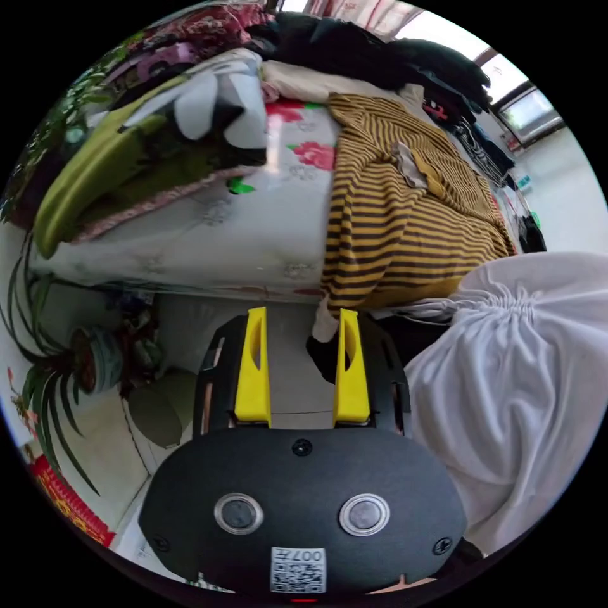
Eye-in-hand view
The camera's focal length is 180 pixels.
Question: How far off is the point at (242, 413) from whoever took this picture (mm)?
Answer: It's about 60 mm away.

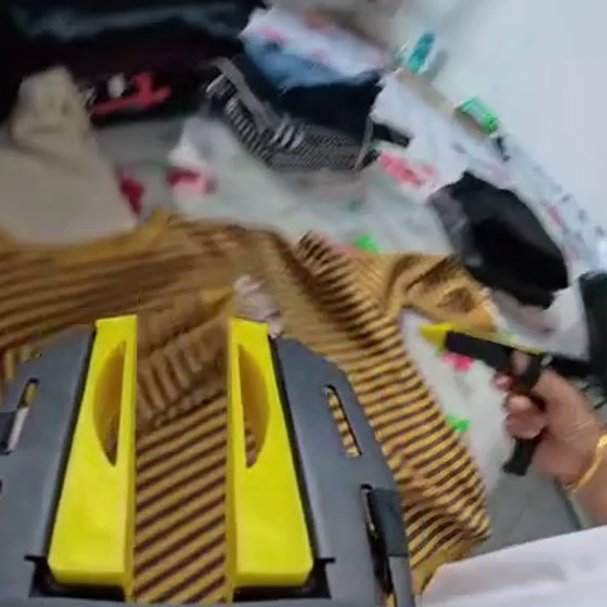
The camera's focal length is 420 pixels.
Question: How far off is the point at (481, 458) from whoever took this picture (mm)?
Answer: It's about 547 mm away.

